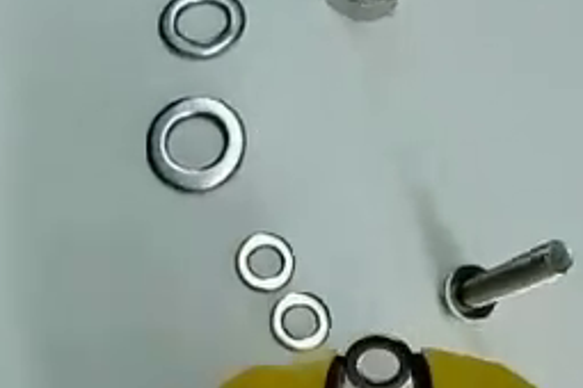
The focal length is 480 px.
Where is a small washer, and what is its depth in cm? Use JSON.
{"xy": [296, 300], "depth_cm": 14.8}
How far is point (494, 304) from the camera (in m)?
0.153
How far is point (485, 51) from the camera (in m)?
0.207
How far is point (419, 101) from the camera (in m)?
0.189
